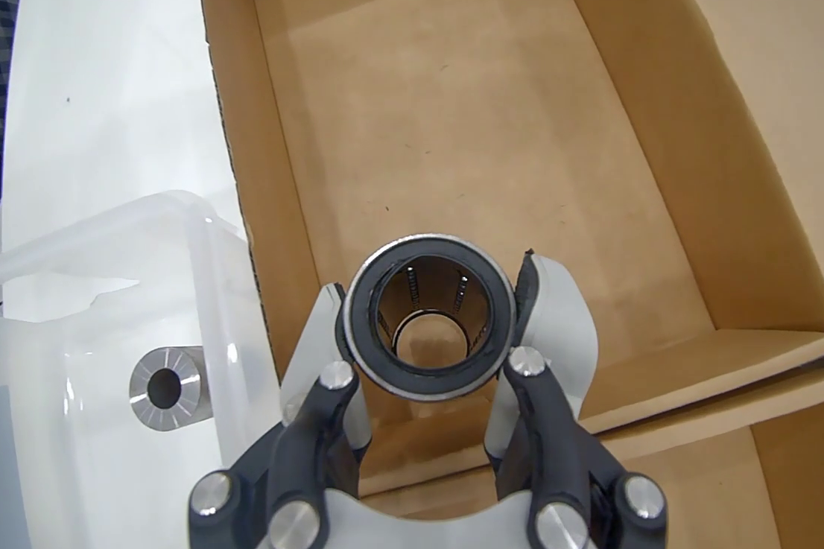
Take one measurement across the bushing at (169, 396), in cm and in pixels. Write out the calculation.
True size ≈ 3.7 cm
Opposite edges: (162, 347), (174, 429)
Size in pixels = √((174 − 162)² + (429 − 347)²) = 83 px
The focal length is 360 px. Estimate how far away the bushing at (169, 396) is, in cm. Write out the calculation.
Depth = focal length × true size / size in pixels = 360 × 3.7 / 83 = 16.0 cm
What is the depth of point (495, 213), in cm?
20.0
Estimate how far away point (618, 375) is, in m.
0.162
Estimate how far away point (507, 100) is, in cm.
20.7
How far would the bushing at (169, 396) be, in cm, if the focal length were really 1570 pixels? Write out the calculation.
Depth = focal length × true size / size in pixels = 1570 × 3.7 / 83 = 70.0 cm
